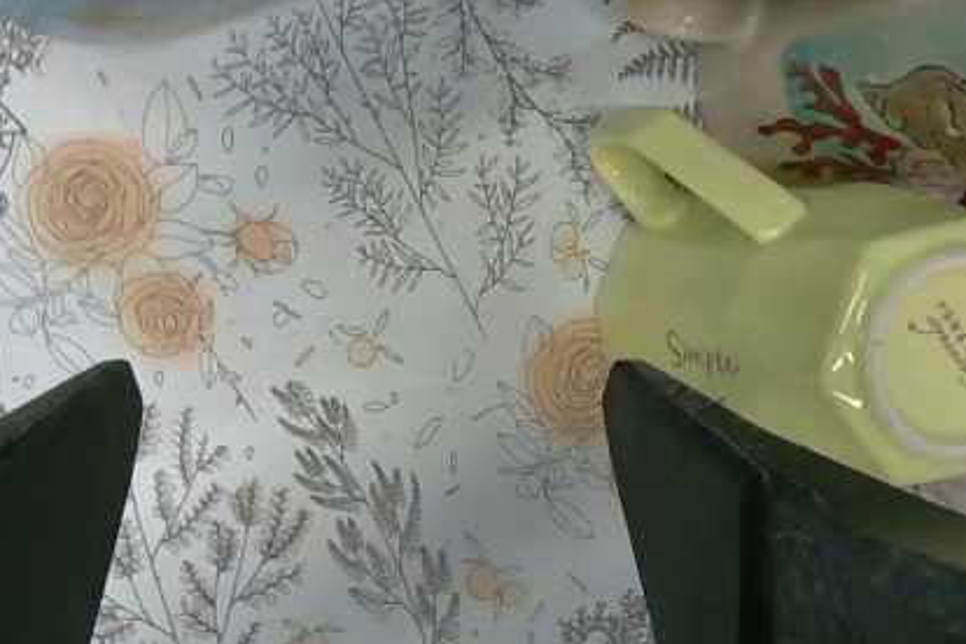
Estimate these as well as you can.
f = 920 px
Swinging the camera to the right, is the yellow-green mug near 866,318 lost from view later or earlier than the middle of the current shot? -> later
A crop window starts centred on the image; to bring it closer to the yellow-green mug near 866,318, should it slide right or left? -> right
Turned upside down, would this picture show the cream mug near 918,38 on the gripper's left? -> yes
